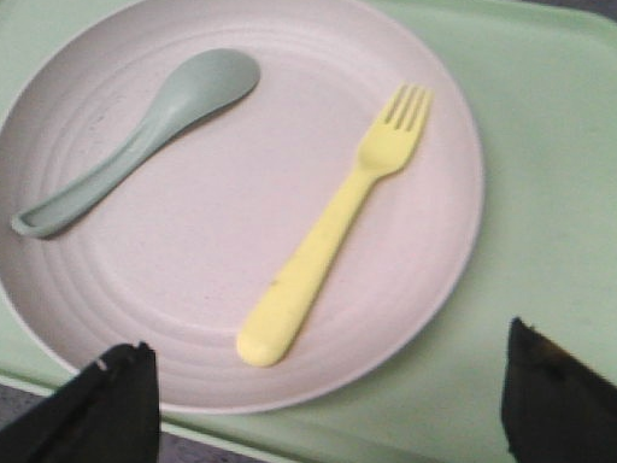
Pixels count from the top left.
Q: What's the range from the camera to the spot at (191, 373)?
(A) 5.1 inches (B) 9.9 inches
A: B
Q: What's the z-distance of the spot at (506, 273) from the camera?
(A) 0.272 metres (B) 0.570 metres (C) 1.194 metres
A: A
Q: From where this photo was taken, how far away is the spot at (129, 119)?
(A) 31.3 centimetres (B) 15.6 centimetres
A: A
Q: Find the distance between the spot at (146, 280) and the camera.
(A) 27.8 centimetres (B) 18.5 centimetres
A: A
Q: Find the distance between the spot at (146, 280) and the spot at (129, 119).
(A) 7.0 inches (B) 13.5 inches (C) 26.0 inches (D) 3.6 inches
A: D
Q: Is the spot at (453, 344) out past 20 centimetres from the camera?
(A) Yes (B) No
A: A
